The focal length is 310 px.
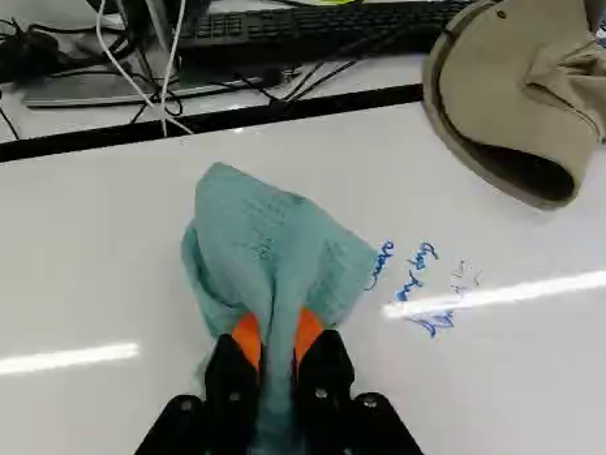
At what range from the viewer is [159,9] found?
0.344 m

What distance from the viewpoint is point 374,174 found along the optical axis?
310 mm

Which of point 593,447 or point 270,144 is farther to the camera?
point 270,144

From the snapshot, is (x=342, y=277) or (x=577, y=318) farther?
(x=577, y=318)

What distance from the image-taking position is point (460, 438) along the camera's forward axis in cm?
17.0

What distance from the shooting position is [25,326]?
198 millimetres

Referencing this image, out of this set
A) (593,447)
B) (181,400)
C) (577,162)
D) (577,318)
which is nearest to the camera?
(181,400)

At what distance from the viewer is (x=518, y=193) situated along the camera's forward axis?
0.970 feet

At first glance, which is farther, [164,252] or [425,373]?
[164,252]

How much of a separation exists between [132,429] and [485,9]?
560 millimetres

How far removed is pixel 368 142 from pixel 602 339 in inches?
9.60

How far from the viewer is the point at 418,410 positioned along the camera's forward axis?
0.179 m

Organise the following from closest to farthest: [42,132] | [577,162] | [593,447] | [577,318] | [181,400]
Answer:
[181,400]
[593,447]
[577,318]
[577,162]
[42,132]

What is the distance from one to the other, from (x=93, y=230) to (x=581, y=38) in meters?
0.566

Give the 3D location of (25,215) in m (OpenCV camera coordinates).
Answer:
(-0.253, -0.012, 0.264)

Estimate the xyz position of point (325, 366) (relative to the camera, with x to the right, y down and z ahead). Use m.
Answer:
(0.009, 0.057, 0.122)

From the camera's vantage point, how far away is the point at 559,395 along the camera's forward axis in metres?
0.187

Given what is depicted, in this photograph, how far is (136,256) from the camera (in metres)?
0.240

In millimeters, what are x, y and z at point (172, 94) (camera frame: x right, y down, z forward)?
(-147, -148, 360)

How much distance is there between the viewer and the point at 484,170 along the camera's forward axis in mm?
313

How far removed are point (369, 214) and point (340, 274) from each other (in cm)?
10.9

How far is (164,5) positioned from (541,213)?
0.428 metres

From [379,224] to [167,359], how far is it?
7.66 inches
